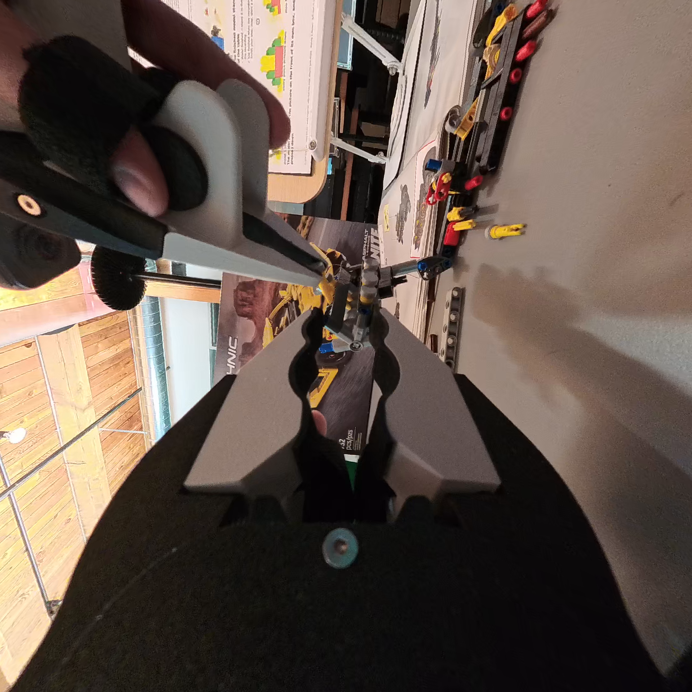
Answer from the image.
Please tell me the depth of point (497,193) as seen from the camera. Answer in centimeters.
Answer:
16.1cm or so.
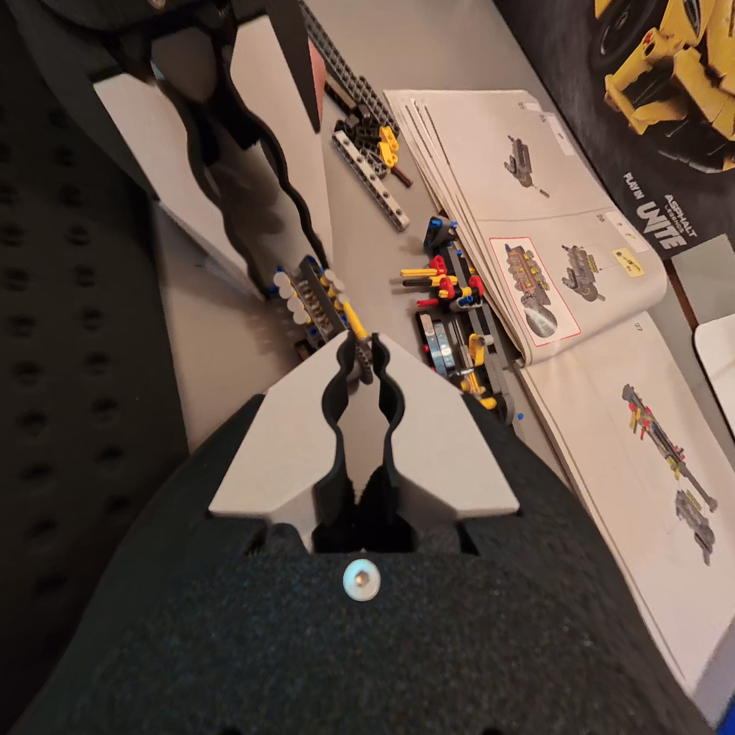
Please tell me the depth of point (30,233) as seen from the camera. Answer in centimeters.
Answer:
14.1cm or so.
